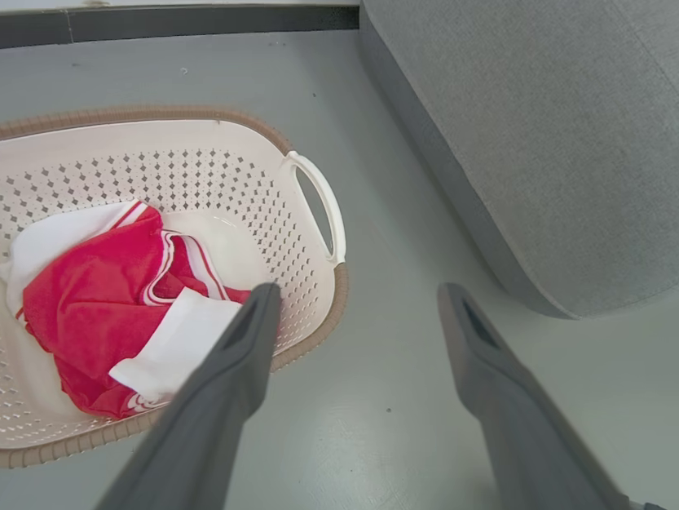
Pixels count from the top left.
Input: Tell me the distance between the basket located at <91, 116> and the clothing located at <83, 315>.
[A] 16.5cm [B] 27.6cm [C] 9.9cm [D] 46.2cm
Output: [A] 16.5cm
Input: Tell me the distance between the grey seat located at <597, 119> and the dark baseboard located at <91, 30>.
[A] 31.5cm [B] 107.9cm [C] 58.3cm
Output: [C] 58.3cm
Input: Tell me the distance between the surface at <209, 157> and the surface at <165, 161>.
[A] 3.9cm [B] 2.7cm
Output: [A] 3.9cm
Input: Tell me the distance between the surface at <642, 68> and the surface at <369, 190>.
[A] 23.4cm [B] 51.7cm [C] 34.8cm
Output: [C] 34.8cm
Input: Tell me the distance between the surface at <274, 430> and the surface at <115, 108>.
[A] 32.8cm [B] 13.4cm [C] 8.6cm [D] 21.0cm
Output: [A] 32.8cm
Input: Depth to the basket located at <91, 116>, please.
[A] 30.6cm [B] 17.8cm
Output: [A] 30.6cm
